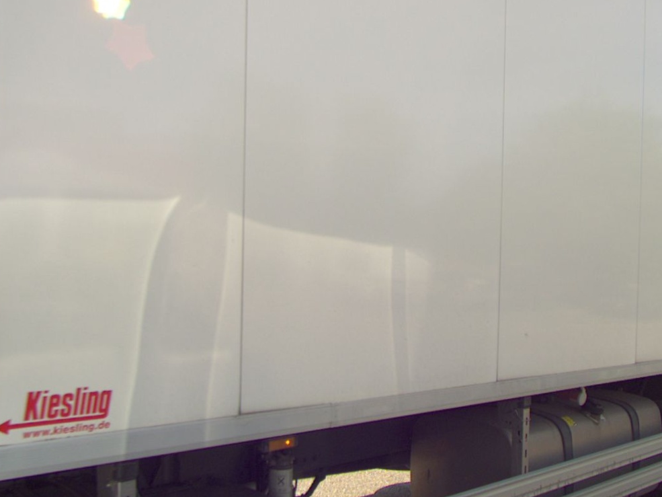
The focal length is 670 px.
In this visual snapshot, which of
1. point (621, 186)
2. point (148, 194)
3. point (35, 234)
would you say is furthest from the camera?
point (621, 186)

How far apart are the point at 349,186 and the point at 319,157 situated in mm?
152

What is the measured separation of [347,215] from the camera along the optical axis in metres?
2.08

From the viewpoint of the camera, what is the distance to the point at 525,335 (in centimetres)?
287

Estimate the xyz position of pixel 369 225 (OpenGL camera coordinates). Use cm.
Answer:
(12, 7, -214)

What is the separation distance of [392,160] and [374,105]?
298 mm

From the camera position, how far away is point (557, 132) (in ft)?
10.0

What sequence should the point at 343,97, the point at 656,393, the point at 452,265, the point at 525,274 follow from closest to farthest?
the point at 343,97 < the point at 452,265 < the point at 525,274 < the point at 656,393

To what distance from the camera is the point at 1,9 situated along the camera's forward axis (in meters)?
1.51

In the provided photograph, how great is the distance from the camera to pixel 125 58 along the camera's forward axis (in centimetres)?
160

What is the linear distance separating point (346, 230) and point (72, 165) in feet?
2.69

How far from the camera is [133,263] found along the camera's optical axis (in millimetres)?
1723

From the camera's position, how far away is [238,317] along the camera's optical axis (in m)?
1.77

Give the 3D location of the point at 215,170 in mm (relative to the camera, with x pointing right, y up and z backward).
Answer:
(-331, 211, -1927)

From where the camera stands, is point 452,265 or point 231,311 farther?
point 452,265

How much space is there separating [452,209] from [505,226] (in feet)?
1.05

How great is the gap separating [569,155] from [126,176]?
7.17 feet

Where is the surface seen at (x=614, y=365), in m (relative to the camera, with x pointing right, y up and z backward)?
(1.39, -0.55, -3.23)

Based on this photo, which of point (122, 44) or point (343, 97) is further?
point (343, 97)

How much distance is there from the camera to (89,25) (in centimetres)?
155

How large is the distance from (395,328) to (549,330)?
98 centimetres

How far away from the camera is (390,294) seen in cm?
229

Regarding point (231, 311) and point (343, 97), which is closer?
point (231, 311)
